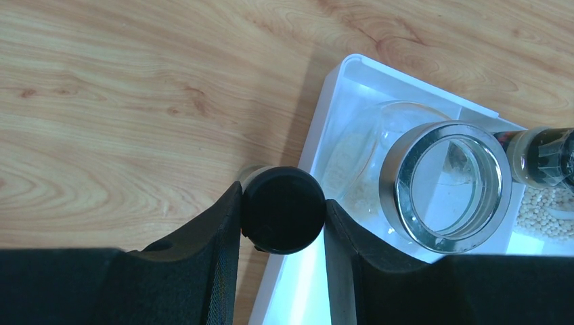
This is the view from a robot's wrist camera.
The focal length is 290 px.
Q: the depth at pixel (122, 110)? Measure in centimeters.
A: 21.4
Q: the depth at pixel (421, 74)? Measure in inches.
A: 10.2
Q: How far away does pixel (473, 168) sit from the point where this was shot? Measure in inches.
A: 6.0
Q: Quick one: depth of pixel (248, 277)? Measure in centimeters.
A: 10.2
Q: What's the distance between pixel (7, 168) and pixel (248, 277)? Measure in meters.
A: 0.211
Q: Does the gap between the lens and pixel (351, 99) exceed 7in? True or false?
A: True
